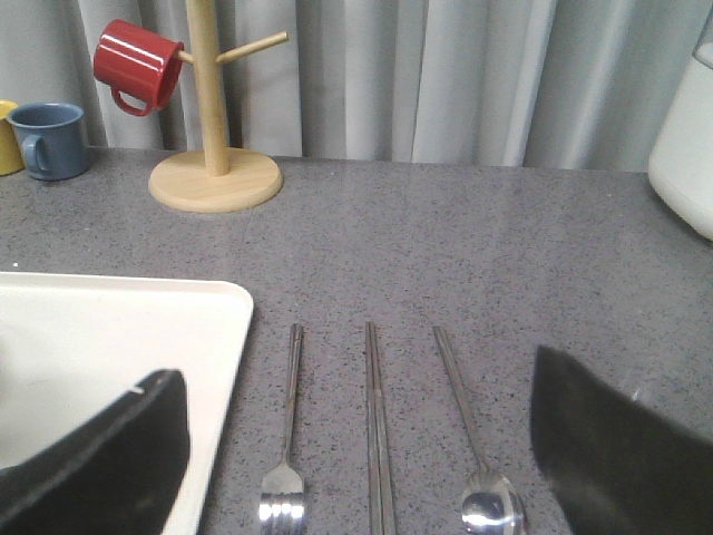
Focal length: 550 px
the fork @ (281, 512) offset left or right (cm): 4.4 to the left
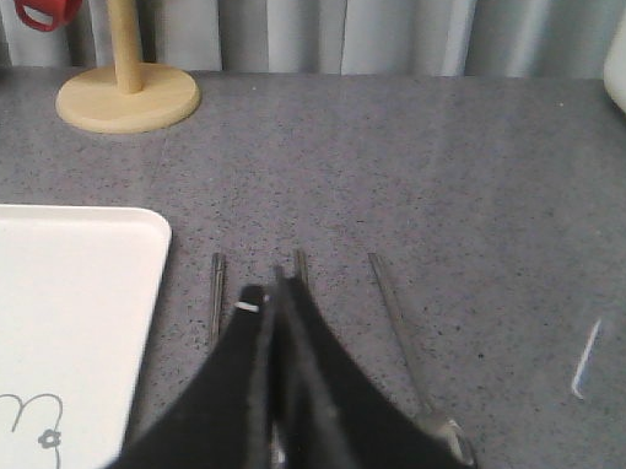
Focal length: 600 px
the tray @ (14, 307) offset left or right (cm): 16.9 to the left
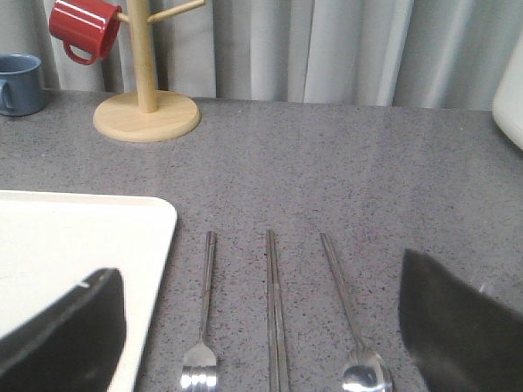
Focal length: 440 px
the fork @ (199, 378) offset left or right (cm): 4.5 to the left
